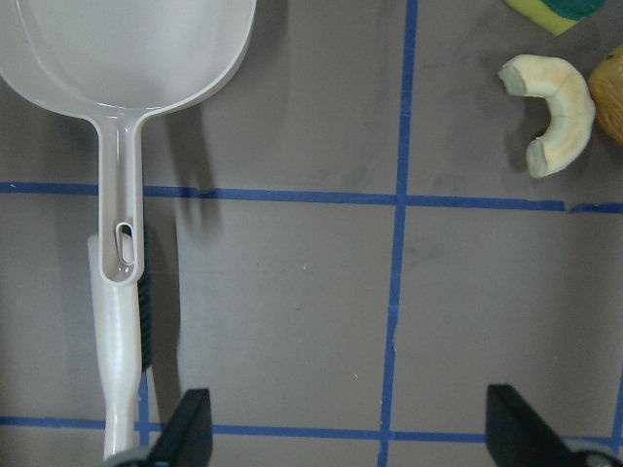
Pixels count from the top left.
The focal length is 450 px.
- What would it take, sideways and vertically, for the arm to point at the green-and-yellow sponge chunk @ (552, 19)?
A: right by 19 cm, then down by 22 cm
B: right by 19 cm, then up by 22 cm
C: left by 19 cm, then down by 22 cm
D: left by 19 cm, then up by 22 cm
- B
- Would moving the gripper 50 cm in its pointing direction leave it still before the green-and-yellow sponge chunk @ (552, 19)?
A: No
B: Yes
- A
